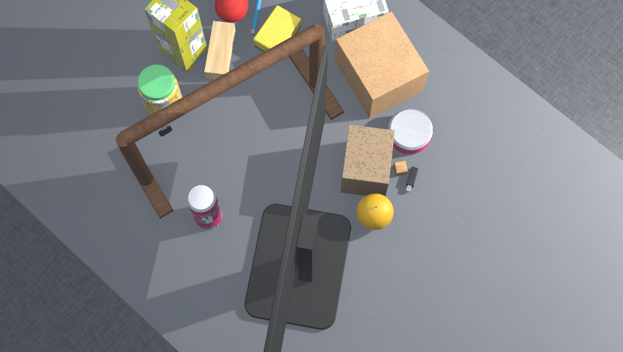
> Depth of the box at x=177, y=31 from the viewer? Answer in a sentence.
It's about 1.74 m away.
> 4 m: is the jar at x=157, y=87 farther than that from the camera?
no
> So how far away from us is the surface at x=272, y=293 in this picture? Tell me briefly.
Maybe 1.77 m.
> How far is the can at x=411, y=130 from me, looking through this camera? Answer in a sentence.
It's about 1.84 m away.
